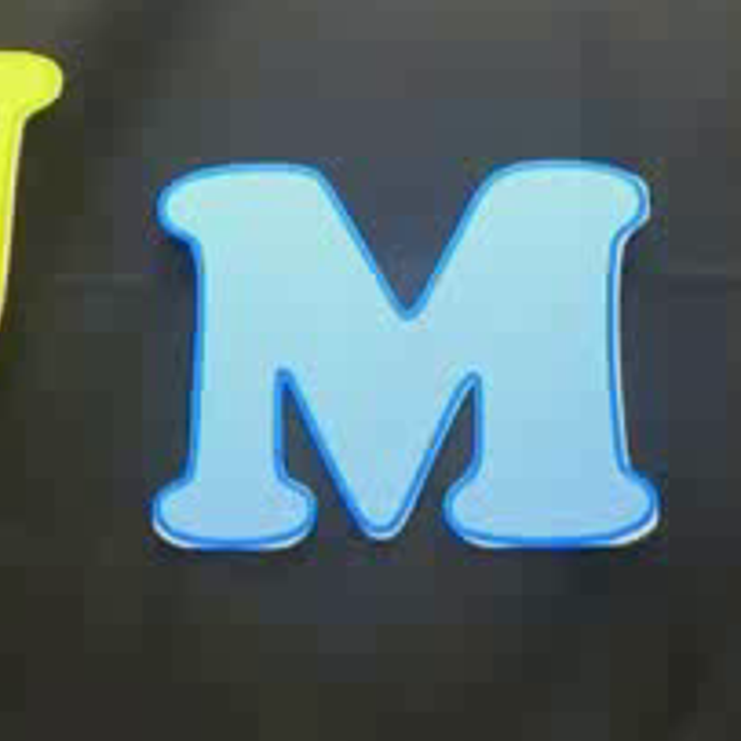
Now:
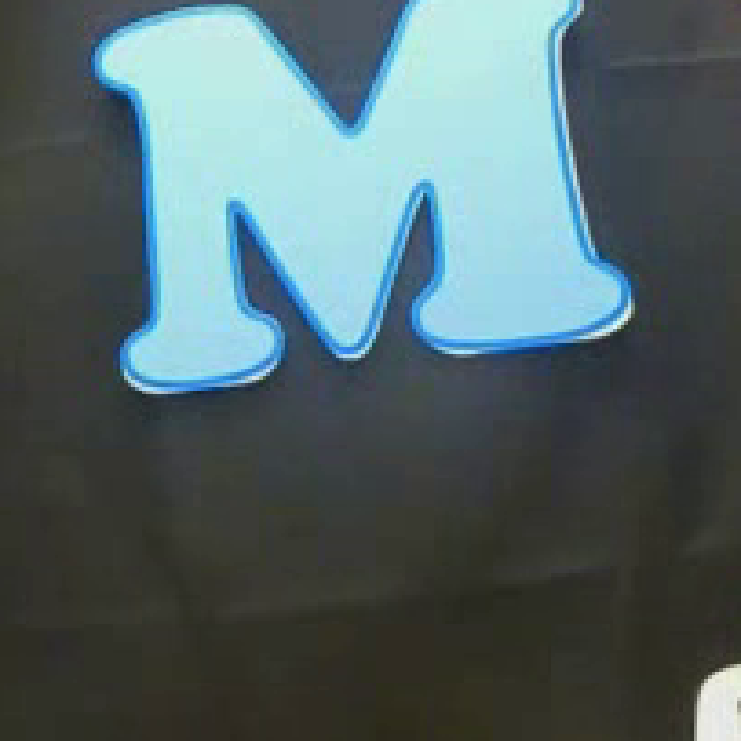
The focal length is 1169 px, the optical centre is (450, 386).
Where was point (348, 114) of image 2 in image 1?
[406, 296]
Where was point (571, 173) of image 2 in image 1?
[614, 381]
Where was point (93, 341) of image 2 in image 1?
[126, 485]
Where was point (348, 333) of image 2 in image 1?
[379, 513]
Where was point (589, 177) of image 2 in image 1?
[631, 386]
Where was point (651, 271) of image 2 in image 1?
[677, 483]
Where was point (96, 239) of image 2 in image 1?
[142, 384]
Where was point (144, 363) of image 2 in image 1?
[175, 516]
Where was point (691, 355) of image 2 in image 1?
[705, 562]
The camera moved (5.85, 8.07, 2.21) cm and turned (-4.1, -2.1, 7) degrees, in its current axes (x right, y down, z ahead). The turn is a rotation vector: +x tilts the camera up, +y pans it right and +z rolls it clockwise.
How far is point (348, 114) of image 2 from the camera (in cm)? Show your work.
Same point in image 1: (406, 296)
Lens distortion: too large to triangulate
Estimated depth ≈ 79.0 cm
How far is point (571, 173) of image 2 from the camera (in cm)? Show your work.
Same point in image 1: (614, 381)
Lens distortion: too large to triangulate
Estimated depth ≈ 78.9 cm
